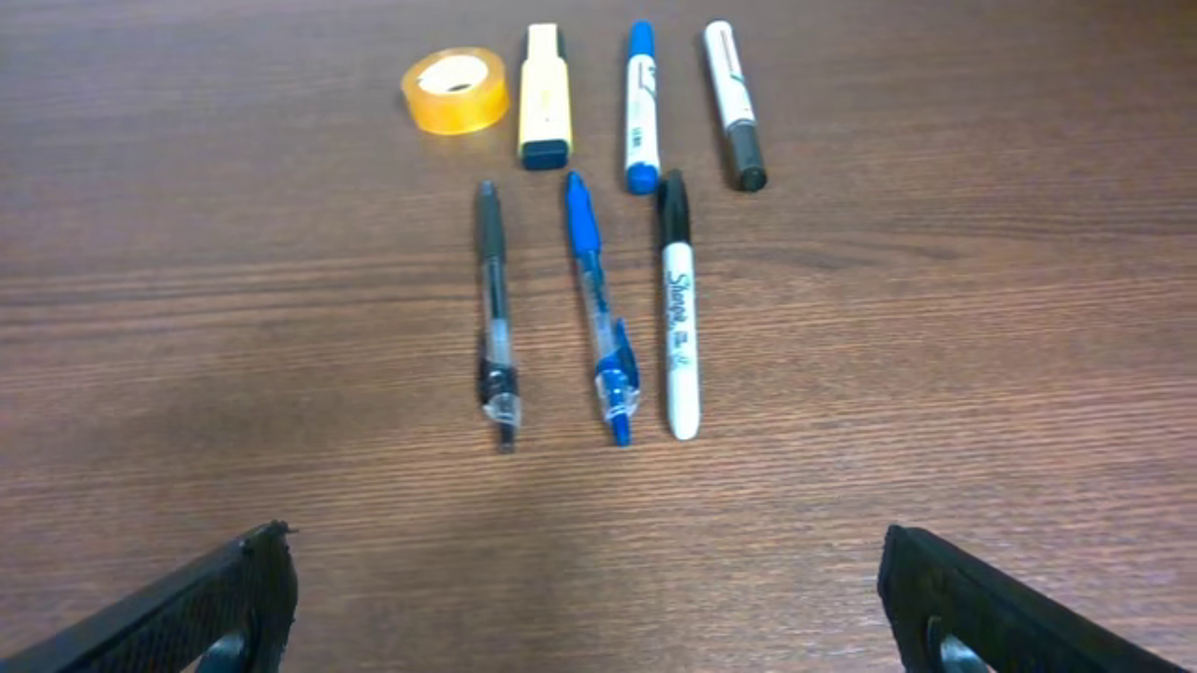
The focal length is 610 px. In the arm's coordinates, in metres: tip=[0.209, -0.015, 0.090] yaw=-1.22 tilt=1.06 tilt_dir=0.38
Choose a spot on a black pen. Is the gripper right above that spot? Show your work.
Black pen: at (492, 307)
Going straight down, the gripper lands at: (605, 657)
Gap right in the image ≈ -0.045 m
Gap up in the image ≈ 0.126 m
Image right, in the arm's axes = (cos(yaw), sin(yaw)) = (cos(-1.22), sin(-1.22)) = (0.344, -0.939)
Image up, in the arm's axes = (-sin(yaw), cos(yaw)) = (0.939, 0.344)
Move = gap right × image right + gap up × image up = -0.045 × (0.344, -0.939) + 0.126 × (0.939, 0.344) = (0.103, 0.086) m
Goal = tip + move = (0.209, -0.015) + (0.103, 0.086) = (0.312, 0.071) m
Length of the move = √(0.103² + 0.086²) = 0.134 m
Lined up (within 0.02 m)? 0.134 ≥ 0.02, so no
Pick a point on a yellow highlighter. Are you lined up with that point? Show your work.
Yellow highlighter: at (545, 85)
Going straight down, the gripper lands at: (605, 657)
Gap right in the image ≈ -0.032 m
Gap up in the image ≈ 0.271 m
Image right, in the arm's axes = (cos(yaw), sin(yaw)) = (cos(-1.22), sin(-1.22)) = (0.344, -0.939)
Image up, in the arm's axes = (-sin(yaw), cos(yaw)) = (0.939, 0.344)
Move = gap right × image right + gap up × image up = -0.032 × (0.344, -0.939) + 0.271 × (0.939, 0.344) = (0.243, 0.123) m
Goal = tip + move = (0.209, -0.015) + (0.243, 0.123) = (0.452, 0.108) m
Length of the move = √(0.243² + 0.123²) = 0.272 m
Lined up (within 0.02 m)? 0.272 ≥ 0.02, so no
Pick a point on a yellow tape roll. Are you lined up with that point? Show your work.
Yellow tape roll: at (453, 92)
Going straight down, the gripper lands at: (605, 657)
Gap right in the image ≈ -0.079 m
Gap up in the image ≈ 0.260 m
Image right, in the arm's axes = (cos(yaw), sin(yaw)) = (cos(-1.22), sin(-1.22)) = (0.344, -0.939)
Image up, in the arm's axes = (-sin(yaw), cos(yaw)) = (0.939, 0.344)
Move = gap right × image right + gap up × image up = -0.079 × (0.344, -0.939) + 0.260 × (0.939, 0.344) = (0.217, 0.164) m
Goal = tip + move = (0.209, -0.015) + (0.217, 0.164) = (0.426, 0.149) m
Length of the move = √(0.217² + 0.164²) = 0.272 m
Lined up (within 0.02 m)? 0.272 ≥ 0.02, so no
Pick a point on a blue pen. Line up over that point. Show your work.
Blue pen: at (599, 307)
Going straight down, the gripper lands at: (605, 657)
Gap right in the image ≈ -0.002 m
Gap up in the image ≈ 0.124 m
Image right, in the arm's axes = (cos(yaw), sin(yaw)) = (cos(-1.22), sin(-1.22)) = (0.344, -0.939)
Image up, in the arm's axes = (-sin(yaw), cos(yaw)) = (0.939, 0.344)
Move = gap right × image right + gap up × image up = -0.002 × (0.344, -0.939) + 0.124 × (0.939, 0.344) = (0.116, 0.045) m
Goal = tip + move = (0.209, -0.015) + (0.116, 0.045) = (0.325, 0.030) m
Length of the move = √(0.116² + 0.045²) = 0.124 m
Lined up already (within 0.02 m)? 0.124 ≥ 0.02, so no
